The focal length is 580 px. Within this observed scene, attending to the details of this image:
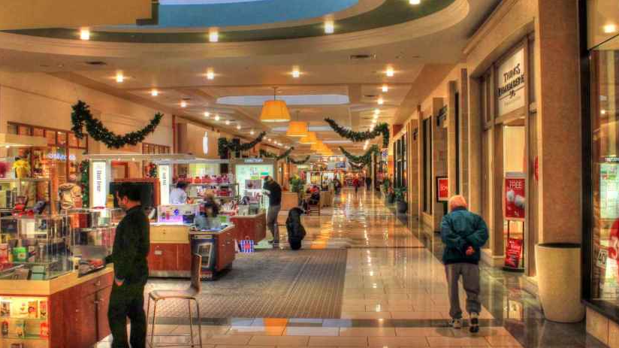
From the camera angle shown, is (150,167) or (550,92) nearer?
(550,92)

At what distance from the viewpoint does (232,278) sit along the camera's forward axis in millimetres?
9216

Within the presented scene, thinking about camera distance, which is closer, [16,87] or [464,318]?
[464,318]

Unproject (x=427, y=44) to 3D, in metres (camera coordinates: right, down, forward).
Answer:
(2.05, -2.24, 10.00)

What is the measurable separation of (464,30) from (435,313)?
468 centimetres

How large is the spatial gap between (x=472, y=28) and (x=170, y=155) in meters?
7.13

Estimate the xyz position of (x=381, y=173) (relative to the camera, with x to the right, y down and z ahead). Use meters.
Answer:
(5.97, -0.06, 47.56)

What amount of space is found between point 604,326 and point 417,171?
51.3 feet

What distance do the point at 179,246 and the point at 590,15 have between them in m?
6.53

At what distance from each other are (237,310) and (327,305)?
3.65 ft

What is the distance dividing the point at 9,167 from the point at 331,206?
23.1 meters

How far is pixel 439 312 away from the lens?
6.75 meters

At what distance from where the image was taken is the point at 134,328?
5029 millimetres

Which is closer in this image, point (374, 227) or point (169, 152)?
point (374, 227)

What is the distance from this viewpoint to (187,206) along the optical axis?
1000 centimetres

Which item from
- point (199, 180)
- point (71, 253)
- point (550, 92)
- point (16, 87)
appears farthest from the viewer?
point (199, 180)

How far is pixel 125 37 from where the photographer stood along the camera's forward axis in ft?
33.4

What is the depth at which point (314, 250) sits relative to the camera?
12.5 meters

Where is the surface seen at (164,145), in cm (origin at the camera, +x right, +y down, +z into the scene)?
(-519, -102, 2061)

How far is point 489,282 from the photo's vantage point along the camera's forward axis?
8523mm

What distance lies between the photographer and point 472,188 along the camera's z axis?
34.2ft

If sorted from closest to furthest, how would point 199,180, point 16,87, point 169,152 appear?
point 16,87, point 199,180, point 169,152

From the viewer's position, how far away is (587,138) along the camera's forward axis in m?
5.77
